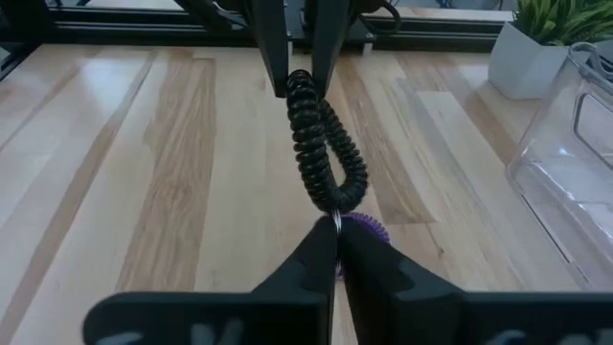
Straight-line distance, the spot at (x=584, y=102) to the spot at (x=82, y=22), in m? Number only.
0.521

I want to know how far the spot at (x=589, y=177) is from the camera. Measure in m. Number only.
0.200

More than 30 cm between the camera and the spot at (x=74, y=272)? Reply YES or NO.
NO.

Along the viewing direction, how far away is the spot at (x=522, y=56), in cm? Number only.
33.5

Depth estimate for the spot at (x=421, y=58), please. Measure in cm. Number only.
42.5

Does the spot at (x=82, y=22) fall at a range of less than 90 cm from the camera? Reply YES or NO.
YES.

